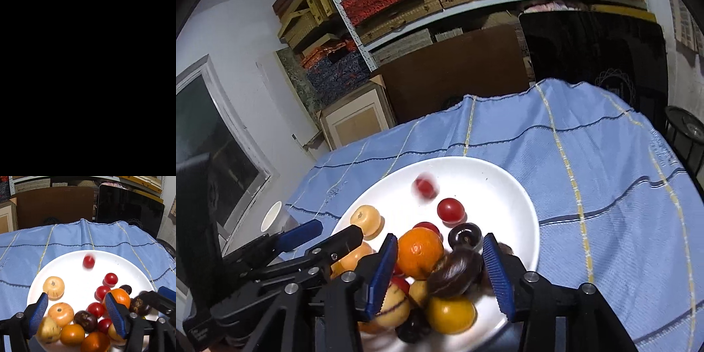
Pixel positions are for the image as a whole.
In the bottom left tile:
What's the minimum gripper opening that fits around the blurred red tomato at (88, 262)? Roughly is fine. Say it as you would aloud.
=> twenty-eight millimetres
